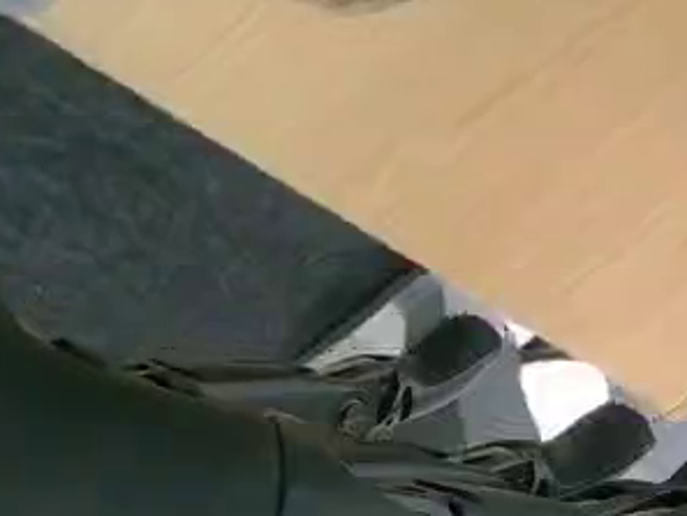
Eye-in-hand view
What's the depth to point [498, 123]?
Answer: I'd estimate 41.6 cm.
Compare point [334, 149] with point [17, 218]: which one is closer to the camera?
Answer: Point [334, 149], it seems.
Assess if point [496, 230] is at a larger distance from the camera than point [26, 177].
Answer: No
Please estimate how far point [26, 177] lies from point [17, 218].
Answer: approx 6.9 cm
